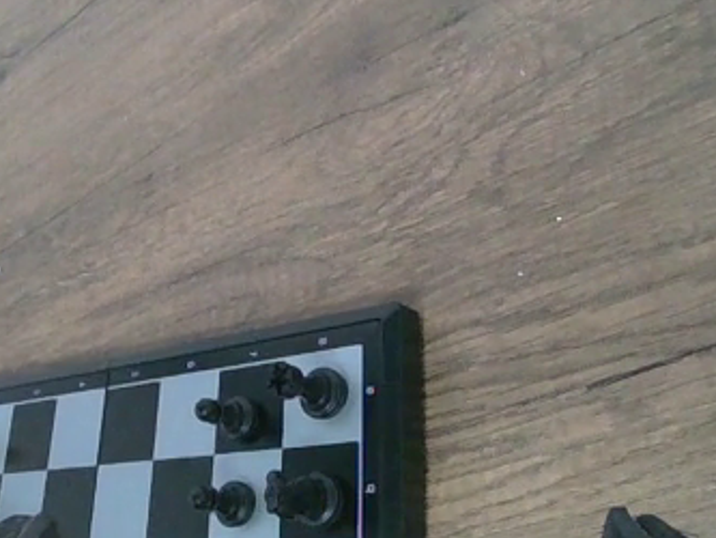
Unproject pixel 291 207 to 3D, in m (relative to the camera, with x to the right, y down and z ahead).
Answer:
(-0.028, -0.025, 0.349)

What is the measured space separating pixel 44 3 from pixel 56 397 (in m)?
0.28

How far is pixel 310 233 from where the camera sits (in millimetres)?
339

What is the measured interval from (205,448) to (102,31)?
0.28 metres

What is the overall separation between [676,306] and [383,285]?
0.340 feet

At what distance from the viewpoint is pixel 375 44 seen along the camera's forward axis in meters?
0.35

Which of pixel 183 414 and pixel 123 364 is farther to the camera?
pixel 123 364

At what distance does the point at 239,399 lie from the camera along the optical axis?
30.1cm

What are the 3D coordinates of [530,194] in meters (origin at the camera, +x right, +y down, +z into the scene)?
(0.058, -0.025, 0.289)

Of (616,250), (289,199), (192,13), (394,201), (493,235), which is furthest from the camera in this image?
(192,13)

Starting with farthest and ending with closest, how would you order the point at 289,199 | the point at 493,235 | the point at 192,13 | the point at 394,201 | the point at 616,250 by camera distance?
the point at 192,13
the point at 289,199
the point at 394,201
the point at 493,235
the point at 616,250

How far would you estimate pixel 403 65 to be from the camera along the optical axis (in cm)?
34.0

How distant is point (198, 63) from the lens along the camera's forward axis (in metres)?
0.42

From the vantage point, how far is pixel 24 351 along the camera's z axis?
420 mm

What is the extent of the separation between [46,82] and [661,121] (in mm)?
366

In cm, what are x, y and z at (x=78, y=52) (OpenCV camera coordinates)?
(-16.4, -12.7, 48.3)

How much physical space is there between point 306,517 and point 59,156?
0.939 feet

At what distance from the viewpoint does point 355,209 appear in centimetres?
33.0

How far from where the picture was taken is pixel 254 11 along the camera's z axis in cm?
40.4

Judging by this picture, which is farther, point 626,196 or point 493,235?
point 493,235

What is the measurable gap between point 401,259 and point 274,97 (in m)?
0.11

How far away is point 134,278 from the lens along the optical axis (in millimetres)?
390

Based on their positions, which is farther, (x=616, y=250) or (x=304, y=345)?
(x=304, y=345)
